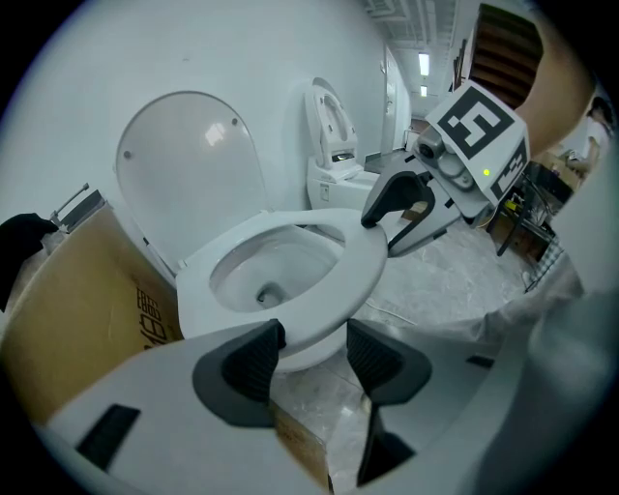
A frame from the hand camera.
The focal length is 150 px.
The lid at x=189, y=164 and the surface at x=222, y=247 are 23.1 cm apart.
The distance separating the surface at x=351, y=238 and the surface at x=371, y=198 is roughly 7.0 cm.
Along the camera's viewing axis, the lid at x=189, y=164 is 26.1 cm out.
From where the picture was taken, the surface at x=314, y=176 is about 83.4 cm away.
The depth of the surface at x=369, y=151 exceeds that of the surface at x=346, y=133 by 97.5 cm.
